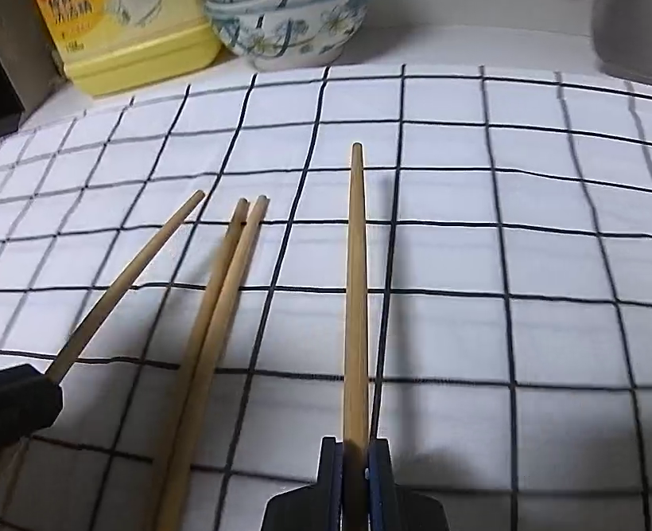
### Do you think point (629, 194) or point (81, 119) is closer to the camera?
Point (629, 194)

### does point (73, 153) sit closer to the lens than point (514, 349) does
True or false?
False

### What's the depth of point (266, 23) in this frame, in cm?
28.8 centimetres

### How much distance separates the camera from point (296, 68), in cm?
32.9 centimetres

